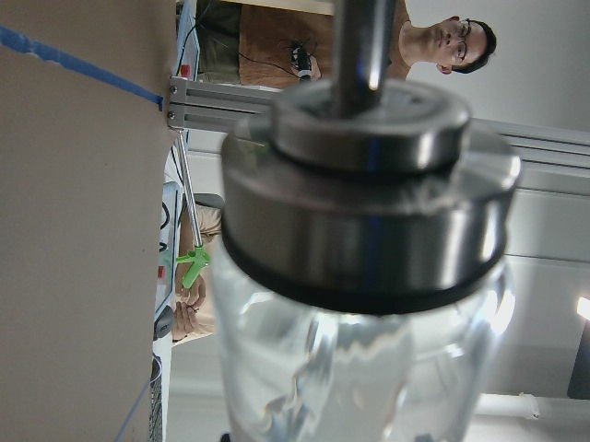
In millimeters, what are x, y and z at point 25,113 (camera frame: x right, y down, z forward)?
(-157, -61, 246)

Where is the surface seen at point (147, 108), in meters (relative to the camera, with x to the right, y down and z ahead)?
(-0.168, -0.127, 0.484)

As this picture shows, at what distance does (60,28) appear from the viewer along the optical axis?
27.4 cm

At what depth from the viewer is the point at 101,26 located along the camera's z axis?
338 mm

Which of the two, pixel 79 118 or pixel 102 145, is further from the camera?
pixel 102 145

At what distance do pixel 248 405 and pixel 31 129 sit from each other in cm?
20.6

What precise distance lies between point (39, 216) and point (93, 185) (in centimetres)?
8.4

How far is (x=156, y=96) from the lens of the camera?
50.9 centimetres

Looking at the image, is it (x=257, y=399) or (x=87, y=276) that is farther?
(x=87, y=276)

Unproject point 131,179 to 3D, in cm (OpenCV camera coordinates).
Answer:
(-17.4, -4.3, 45.1)

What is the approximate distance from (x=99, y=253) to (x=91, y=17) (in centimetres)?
19.5

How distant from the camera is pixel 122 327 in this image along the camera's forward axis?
1.552 ft

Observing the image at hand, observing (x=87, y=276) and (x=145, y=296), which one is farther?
(x=145, y=296)

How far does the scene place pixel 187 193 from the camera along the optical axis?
1.028 m

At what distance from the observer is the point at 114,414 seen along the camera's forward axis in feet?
1.574

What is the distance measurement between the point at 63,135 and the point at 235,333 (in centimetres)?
18.0

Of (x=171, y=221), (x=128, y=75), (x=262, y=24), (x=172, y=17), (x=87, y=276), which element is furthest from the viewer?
(x=262, y=24)

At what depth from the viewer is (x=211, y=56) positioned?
1.521 metres

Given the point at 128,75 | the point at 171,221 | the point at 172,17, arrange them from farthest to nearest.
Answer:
the point at 171,221 → the point at 172,17 → the point at 128,75

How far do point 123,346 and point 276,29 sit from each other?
1.290m

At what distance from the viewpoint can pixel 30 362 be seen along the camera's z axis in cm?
28.1

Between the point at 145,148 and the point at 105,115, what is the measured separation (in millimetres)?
124

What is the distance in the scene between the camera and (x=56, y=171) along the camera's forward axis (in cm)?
29.0
